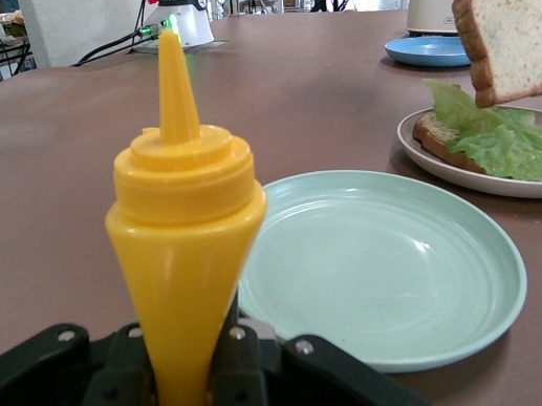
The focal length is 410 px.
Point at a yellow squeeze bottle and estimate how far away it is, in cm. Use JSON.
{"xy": [185, 217], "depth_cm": 9.6}
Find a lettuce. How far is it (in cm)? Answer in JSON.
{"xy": [503, 141], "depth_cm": 36.4}
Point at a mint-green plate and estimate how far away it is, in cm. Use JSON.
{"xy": [377, 263], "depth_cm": 28.4}
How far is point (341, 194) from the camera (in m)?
0.356
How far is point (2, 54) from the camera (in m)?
1.516
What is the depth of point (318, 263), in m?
0.288
